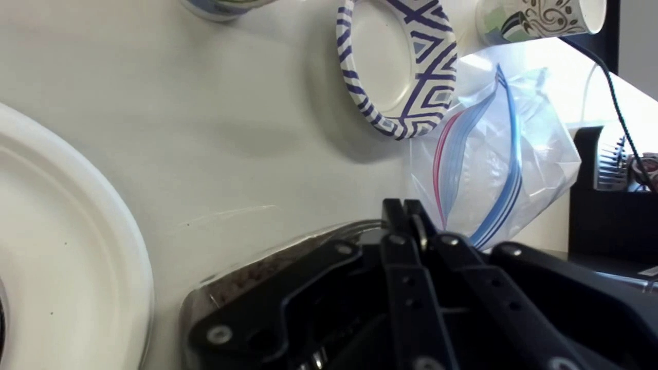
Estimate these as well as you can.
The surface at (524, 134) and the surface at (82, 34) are 37.6cm apart.
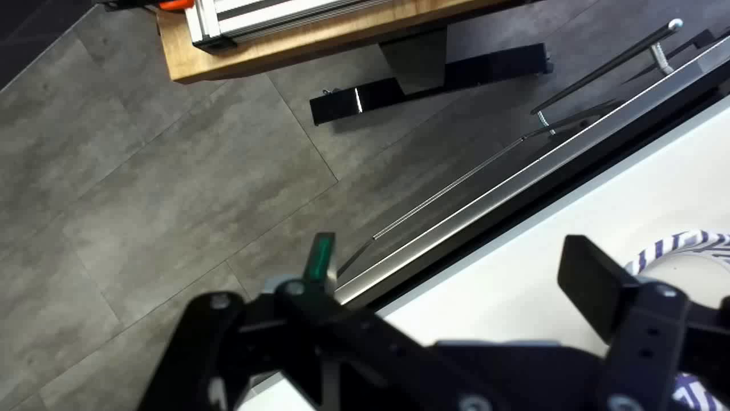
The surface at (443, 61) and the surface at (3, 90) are 154.2cm apart.
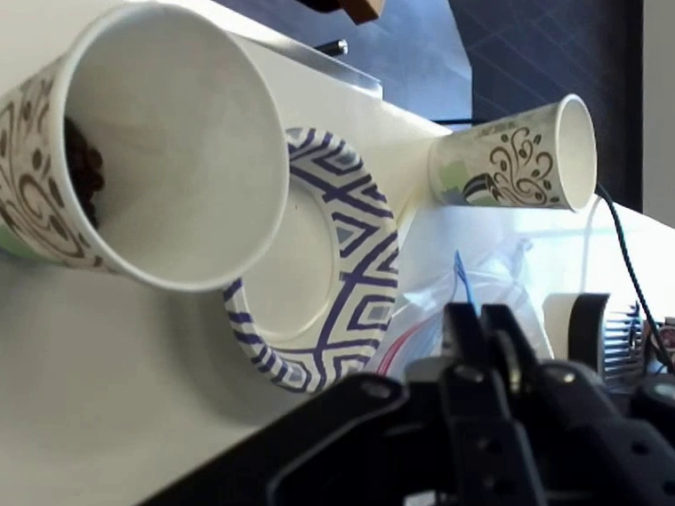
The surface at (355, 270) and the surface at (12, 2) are 24.3cm apart.
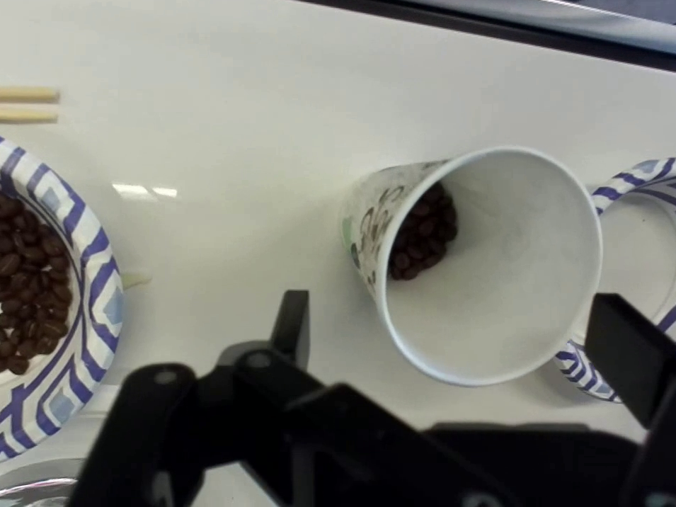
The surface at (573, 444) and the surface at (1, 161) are 22.0cm apart.
